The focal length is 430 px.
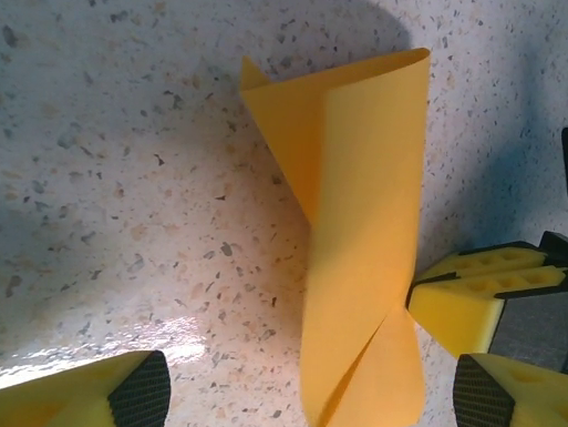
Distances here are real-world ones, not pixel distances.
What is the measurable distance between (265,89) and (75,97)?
5.0 centimetres

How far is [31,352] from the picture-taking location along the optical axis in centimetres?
10.3

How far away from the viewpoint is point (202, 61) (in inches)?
4.40

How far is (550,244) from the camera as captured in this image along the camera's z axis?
219 millimetres

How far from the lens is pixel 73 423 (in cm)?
6.3

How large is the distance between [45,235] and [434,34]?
6.03 inches

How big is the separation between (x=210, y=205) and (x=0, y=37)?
0.198ft

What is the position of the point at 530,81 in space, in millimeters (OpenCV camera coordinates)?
(137, -73, 230)

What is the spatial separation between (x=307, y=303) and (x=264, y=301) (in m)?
0.015

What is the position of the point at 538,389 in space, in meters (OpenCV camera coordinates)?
(0.042, 0.029, 0.069)

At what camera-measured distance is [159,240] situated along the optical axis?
0.116m

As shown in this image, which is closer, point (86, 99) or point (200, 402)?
point (86, 99)

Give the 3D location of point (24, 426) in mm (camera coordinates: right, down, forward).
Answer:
(-41, 34, 69)

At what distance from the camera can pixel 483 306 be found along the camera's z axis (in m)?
0.166

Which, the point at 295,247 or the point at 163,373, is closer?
the point at 163,373

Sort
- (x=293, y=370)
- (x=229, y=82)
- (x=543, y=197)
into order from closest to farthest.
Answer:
(x=229, y=82) → (x=293, y=370) → (x=543, y=197)

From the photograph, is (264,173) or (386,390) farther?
(386,390)

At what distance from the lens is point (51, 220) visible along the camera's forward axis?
0.325 feet

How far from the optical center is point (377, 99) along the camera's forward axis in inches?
5.30

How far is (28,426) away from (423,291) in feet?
0.508

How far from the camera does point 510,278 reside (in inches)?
7.01

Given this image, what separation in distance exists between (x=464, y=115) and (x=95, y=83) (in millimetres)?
160

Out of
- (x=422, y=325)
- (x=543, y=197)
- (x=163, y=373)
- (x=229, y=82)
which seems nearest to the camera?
(x=163, y=373)
